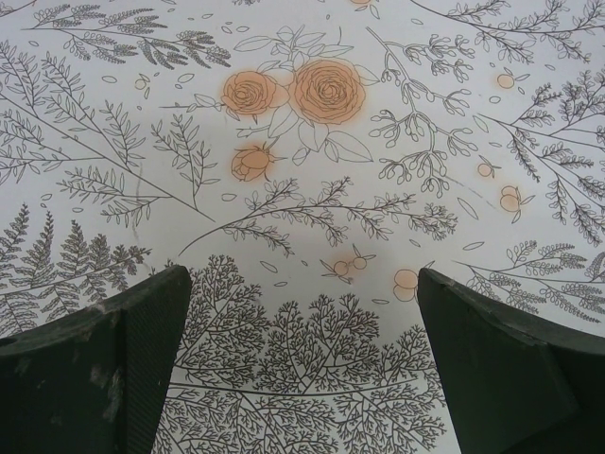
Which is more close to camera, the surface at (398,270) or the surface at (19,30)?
the surface at (398,270)
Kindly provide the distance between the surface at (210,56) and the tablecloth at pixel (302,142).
roughly 0.071 m
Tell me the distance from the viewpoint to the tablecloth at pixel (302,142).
roughly 0.187 m
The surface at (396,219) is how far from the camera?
roughly 0.178 m
